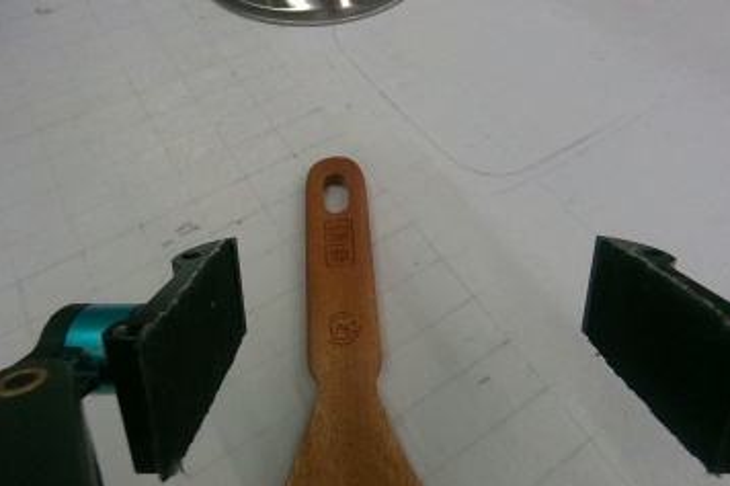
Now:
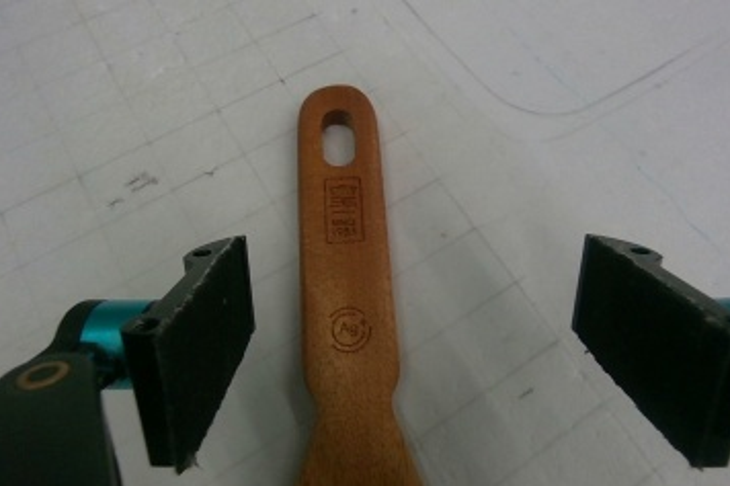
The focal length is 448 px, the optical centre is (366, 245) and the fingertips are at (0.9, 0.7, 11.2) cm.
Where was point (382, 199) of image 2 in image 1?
[369, 237]
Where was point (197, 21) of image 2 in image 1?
[232, 115]
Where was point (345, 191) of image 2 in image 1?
[340, 230]
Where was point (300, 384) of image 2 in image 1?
[304, 371]
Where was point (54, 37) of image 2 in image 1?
[127, 130]
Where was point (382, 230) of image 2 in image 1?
[368, 258]
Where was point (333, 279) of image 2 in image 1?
[331, 292]
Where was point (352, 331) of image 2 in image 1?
[345, 329]
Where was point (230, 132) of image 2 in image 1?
[255, 192]
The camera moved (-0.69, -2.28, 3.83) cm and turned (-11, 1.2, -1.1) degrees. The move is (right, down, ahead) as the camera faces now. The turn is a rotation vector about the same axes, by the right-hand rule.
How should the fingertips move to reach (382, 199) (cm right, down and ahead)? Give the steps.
Match in image 1: (369, 237)
Lens distortion: small
Corrected for the turn = (369, 237) rotated by (11, -1.2, 1.1) degrees = (361, 150)
Disparity in y = 150 - 199 = -49 px
Pixels from centre = 150 - 245 = -95 px
Depth = (focal length * move down - pixels from centre * move ahead) / disparity = (448 * (-2.28) - (-95) * 3.83) / (-49) = (-1021.44 - (-363.85)) / (-49) = -657.59 / (-49) = 13.4 cm
Right of the camera = (x - centre x) * depth / focal length = (382 - 366) * 13.4 / 448 = 0.5 cm
Down from the camera = (y - centre y) * depth / focal length = (199 - 245) * 13.4 / 448 = -1.4 cm
From the fingertips = (right, down, depth) - fingertips = (0.5, -1.4, 13.4) - (0.9, 0.7, 11.2) = (-0.4, -2.1, 2.2) cm
Between the fingers? no
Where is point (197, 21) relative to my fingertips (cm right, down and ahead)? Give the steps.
Match in image 1: (232, 115)
Lens distortion: small
Corrected for the turn = (232, 115) rotated by (11, -1.2, 1.1) degrees = (214, 11)
Disparity in x = 214 - 197 = 17 px
Pixels from centre = 214 - 366 = -152 px
Depth = (focal length * move right - pixels from centre * move ahead) / disparity = (448 * (-0.69) - (-152) * 3.83) / 17 = (-309.12 - (-582.16)) / 17 = 273.04 / 17 = 16.1 cm
Right of the camera = (x - centre x) * depth / focal length = (197 - 366) * 16.1 / 448 = -6.1 cm
Down from the camera = (y - centre y) * depth / focal length = (21 - 245) * 16.1 / 448 = -8.1 cm
From the fingertips = (right, down, depth) - fingertips = (-6.1, -8.1, 16.1) - (0.9, 0.7, 11.2) = (-7.0, -8.8, 4.9) cm
Between the fingers? no
